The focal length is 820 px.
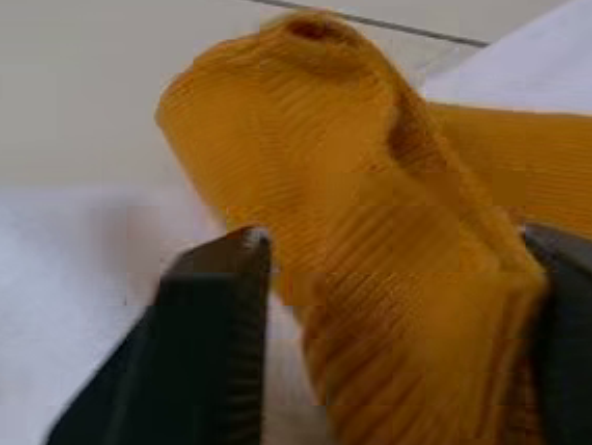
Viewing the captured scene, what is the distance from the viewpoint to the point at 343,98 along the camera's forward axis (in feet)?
0.400

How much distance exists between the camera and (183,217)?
0.128m

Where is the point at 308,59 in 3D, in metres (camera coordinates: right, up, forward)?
(0.002, 0.025, 0.125)

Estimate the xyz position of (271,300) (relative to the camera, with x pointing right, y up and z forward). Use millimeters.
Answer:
(-3, -10, 109)

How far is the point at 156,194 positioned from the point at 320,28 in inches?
1.49

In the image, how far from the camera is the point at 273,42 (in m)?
0.128

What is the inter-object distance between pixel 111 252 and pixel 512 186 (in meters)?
0.060

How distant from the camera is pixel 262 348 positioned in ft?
0.268

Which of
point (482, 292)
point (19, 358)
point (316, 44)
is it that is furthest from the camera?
point (316, 44)

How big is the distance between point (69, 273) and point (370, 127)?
45 mm

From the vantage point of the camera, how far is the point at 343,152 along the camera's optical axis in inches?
4.47

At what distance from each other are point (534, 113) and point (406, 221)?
0.154 feet

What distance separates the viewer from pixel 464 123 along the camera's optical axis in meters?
0.130

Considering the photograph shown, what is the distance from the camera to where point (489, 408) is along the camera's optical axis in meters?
0.083

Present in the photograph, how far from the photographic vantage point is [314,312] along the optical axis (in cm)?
10.2

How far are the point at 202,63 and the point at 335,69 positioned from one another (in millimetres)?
23

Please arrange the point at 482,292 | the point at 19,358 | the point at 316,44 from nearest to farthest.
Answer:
the point at 482,292
the point at 19,358
the point at 316,44

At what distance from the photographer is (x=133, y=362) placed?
6.9cm

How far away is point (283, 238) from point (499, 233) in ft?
0.108

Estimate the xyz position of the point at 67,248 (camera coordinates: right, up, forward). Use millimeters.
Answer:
(-31, -3, 110)

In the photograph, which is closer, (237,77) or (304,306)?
(304,306)

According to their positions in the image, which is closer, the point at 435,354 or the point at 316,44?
the point at 435,354
